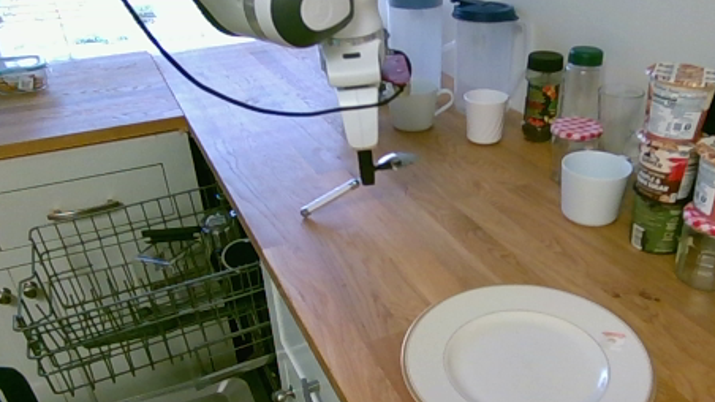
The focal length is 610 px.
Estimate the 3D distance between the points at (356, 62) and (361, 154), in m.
0.154
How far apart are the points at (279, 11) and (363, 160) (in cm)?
26.2
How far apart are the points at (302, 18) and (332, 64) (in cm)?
8.7
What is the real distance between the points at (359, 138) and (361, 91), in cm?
5.7
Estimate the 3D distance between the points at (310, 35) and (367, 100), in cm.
10.2
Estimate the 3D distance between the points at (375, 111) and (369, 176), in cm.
16.0
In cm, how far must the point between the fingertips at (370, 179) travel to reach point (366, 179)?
1.2
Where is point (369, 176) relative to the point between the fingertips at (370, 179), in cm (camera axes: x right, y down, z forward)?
-0.1, -0.3, -1.4
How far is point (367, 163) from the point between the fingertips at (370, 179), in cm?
3.6
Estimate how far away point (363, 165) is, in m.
0.869
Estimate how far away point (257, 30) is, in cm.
67.7
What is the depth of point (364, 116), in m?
0.738
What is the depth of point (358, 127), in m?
0.743
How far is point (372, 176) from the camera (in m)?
0.885
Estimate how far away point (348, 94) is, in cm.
73.1
